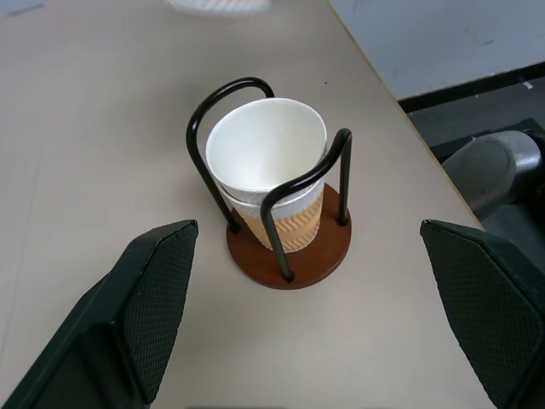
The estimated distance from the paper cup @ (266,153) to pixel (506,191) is 33 centimetres.
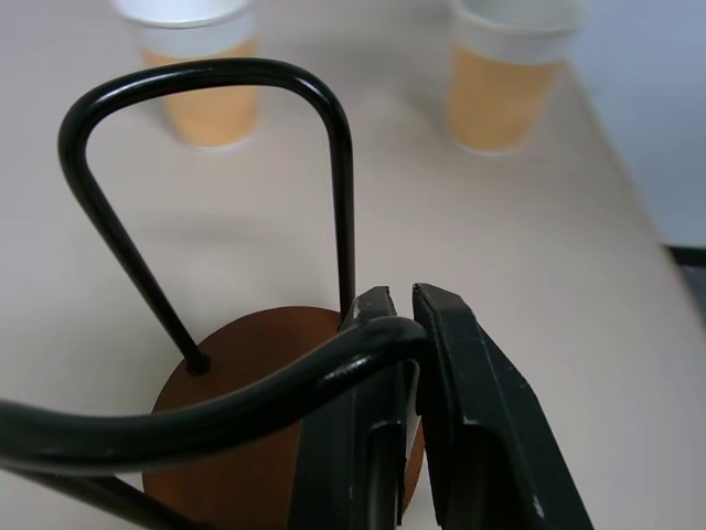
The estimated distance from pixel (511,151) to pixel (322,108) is 24 centimetres.
